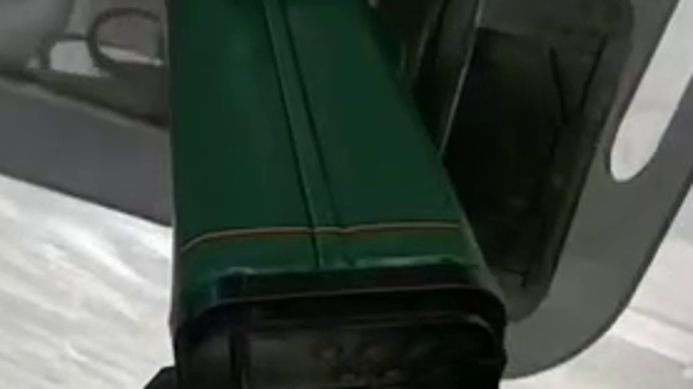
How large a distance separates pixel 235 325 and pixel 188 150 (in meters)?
0.028

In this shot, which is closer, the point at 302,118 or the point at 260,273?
the point at 260,273

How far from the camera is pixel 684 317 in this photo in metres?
0.240

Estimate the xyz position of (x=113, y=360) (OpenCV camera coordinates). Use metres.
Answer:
(-0.073, 0.051, 0.241)

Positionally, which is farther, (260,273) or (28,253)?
(28,253)

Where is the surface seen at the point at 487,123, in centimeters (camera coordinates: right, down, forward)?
(2.2, -1.1, 13.6)

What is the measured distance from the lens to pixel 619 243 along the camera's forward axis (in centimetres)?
14.8

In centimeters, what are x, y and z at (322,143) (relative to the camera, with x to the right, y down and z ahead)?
(-0.3, -0.6, 9.8)

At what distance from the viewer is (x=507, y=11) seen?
0.132m

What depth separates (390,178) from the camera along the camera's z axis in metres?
0.093

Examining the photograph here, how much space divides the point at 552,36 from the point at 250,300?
7.7 cm

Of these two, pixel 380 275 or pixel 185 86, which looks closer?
pixel 380 275

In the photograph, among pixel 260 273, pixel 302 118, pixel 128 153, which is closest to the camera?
pixel 260 273

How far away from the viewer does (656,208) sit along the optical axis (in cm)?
14.9

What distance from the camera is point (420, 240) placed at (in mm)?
86

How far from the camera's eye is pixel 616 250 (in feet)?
0.487

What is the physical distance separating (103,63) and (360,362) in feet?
0.526

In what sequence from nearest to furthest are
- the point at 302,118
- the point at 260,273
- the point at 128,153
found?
the point at 260,273
the point at 302,118
the point at 128,153

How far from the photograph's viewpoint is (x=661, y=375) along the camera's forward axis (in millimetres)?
244

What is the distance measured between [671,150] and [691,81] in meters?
0.018

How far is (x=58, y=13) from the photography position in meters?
0.213

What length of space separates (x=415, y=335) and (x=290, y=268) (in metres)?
0.014
